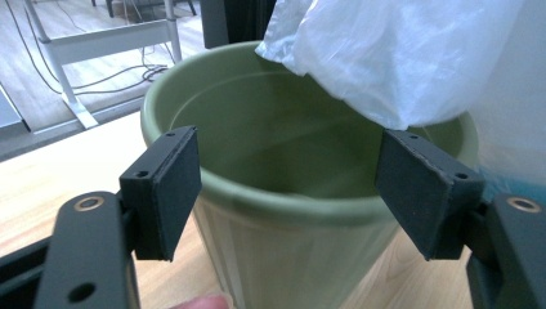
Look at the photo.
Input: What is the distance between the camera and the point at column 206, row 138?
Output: 269 mm
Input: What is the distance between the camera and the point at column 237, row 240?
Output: 162 mm
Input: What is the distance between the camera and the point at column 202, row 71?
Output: 245 mm
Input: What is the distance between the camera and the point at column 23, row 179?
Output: 390 mm
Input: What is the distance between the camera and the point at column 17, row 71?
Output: 2014 mm
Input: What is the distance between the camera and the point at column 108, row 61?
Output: 2244 mm
